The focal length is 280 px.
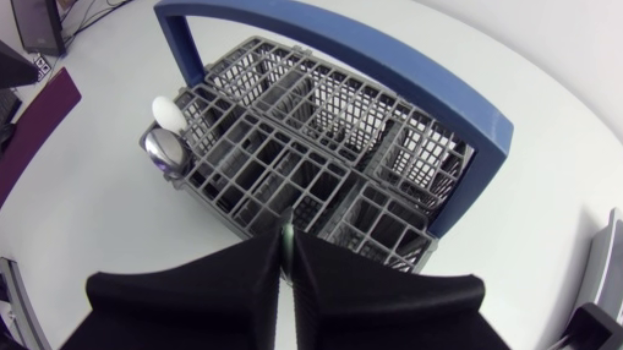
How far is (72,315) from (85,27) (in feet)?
2.745

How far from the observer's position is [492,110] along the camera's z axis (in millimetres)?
79

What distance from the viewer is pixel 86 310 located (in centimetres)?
23.5

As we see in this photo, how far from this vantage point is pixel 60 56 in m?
0.512

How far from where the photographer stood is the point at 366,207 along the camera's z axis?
155mm

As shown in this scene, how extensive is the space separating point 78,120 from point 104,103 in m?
0.068

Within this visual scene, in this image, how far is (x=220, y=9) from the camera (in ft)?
0.346

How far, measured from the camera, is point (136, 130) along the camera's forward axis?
0.351 meters

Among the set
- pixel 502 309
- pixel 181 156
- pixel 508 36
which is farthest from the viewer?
pixel 508 36

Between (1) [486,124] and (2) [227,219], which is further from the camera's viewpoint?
(2) [227,219]

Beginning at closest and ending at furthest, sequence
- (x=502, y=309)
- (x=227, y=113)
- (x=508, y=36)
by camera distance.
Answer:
1. (x=227, y=113)
2. (x=502, y=309)
3. (x=508, y=36)

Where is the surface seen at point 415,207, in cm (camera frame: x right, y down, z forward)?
(6.1, 1.9, 15.4)

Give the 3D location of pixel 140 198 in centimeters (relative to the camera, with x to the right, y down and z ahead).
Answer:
(-21.4, 3.2, 30.2)

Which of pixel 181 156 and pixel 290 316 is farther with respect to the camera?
pixel 290 316

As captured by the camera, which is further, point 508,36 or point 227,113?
point 508,36

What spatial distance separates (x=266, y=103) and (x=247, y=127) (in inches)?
0.87

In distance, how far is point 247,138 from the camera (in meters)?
0.186

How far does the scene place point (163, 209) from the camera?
294 mm

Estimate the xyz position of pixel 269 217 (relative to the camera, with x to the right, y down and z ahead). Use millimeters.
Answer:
(-22, 22, 145)

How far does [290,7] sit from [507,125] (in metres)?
0.091

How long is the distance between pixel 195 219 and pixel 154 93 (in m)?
0.237

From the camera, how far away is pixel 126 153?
0.334 m

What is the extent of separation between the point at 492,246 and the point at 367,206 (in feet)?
0.683
